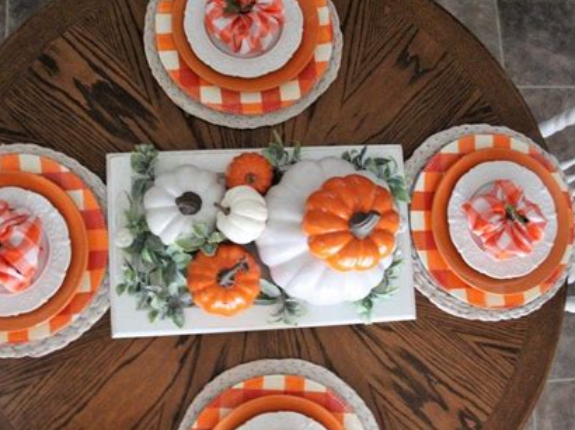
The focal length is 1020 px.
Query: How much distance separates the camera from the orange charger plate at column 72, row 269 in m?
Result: 1.74
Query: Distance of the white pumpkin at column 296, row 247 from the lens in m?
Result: 1.59
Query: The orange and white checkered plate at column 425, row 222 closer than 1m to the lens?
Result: Nope
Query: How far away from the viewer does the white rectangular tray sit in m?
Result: 1.75
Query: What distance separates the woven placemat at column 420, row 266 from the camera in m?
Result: 1.81
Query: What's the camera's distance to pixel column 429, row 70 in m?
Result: 1.90
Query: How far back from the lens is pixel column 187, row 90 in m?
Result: 1.81
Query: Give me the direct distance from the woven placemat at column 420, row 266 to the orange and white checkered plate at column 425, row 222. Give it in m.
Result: 0.08
